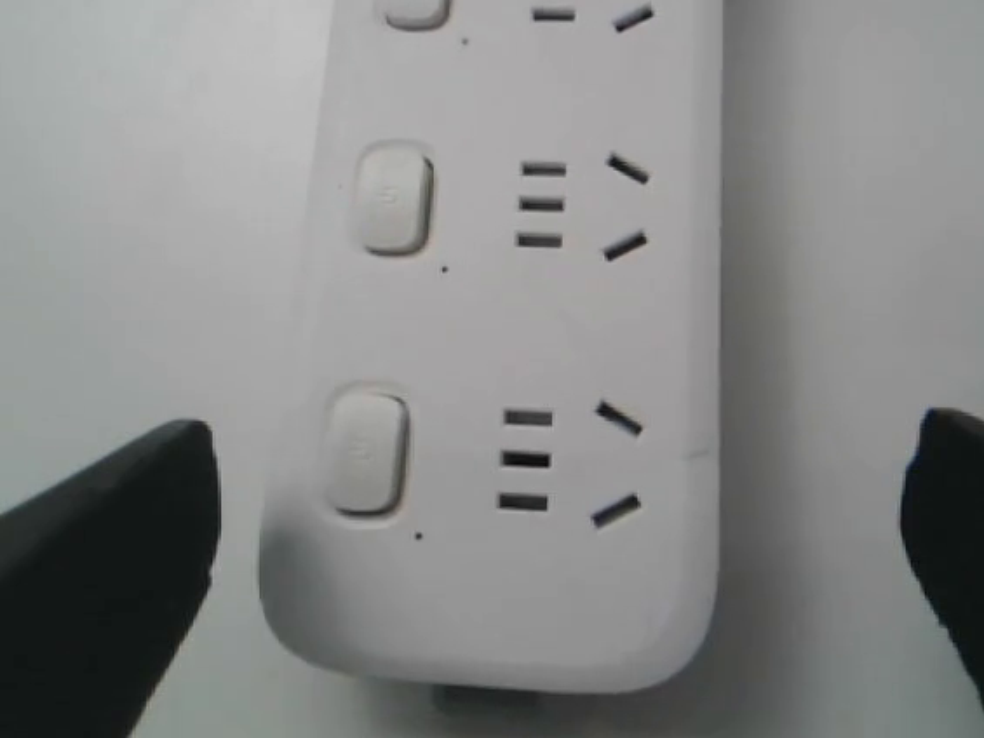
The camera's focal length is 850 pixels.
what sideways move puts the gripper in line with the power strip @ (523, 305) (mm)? left by 6 millimeters
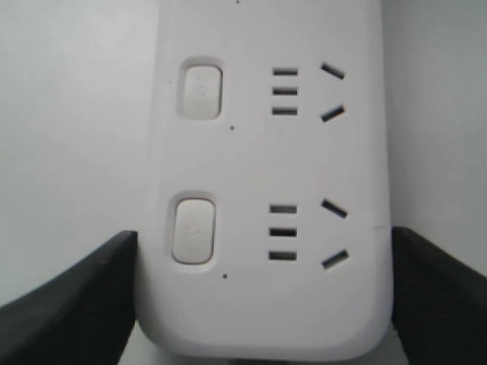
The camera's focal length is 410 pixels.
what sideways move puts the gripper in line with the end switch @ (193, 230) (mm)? left by 18 millimeters
